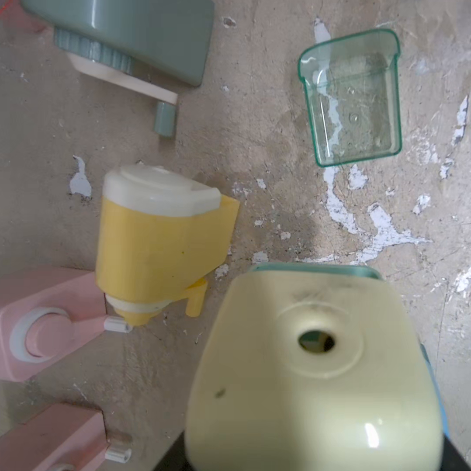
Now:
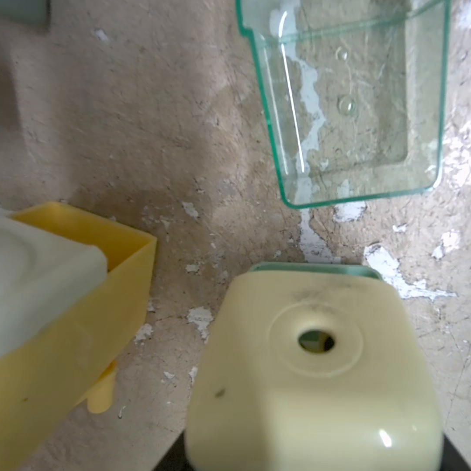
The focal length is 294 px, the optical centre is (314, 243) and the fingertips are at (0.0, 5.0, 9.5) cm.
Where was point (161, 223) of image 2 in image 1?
[243, 192]
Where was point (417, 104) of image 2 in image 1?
[395, 116]
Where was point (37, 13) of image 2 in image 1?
[199, 78]
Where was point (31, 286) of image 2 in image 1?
[196, 192]
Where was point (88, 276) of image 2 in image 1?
[213, 201]
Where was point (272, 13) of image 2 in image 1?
[314, 72]
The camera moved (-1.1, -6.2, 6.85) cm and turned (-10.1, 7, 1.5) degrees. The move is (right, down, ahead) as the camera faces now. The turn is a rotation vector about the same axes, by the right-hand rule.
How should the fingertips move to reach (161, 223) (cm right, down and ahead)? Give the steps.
Match in image 1: (243, 192)
Lens distortion: small
Corrected for the turn = (243, 192) rotated by (10.1, -7, -1.5) degrees = (197, 136)
Disparity in y = 136 - 223 = -87 px
Pixels from centre = 136 - 243 = -107 px
Depth = (focal length * move down - pixels from centre * move ahead) / disparity = (294 * (-6.2) - (-107) * 6.85) / (-87) = (-1822.8 - (-732.95)) / (-87) = -1089.85 / (-87) = 12.5 cm
Right of the camera = (x - centre x) * depth / focal length = (161 - 314) * 12.5 / 294 = -6.5 cm
Down from the camera = (y - centre y) * depth / focal length = (223 - 243) * 12.5 / 294 = -0.9 cm
From the fingertips = (right, down, depth) - fingertips = (-6.5, -0.9, 12.5) - (0.0, 5.0, 9.5) = (-6.5, -5.9, 3.0) cm
Would closing now pinch that exact spot? no
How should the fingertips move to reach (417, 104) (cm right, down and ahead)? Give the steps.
Match in image 1: (395, 116)
Lens distortion: small
Corrected for the turn = (395, 116) rotated by (10.1, -7, -1.5) degrees = (359, 51)
Disparity in x = 359 - 417 = -58 px
Pixels from centre = 359 - 314 = 45 px
Depth = (focal length * move right - pixels from centre * move ahead) / disparity = (294 * (-1.1) - 45 * 6.85) / (-58) = (-323.4 - 308.25) / (-58) = -631.65 / (-58) = 10.9 cm
Right of the camera: about 3.8 cm
Down from the camera: about -4.8 cm
From the fingertips = (right, down, depth) - fingertips = (3.8, -4.8, 10.9) - (0.0, 5.0, 9.5) = (3.8, -9.8, 1.4) cm
Would closing now pinch that exact spot? no
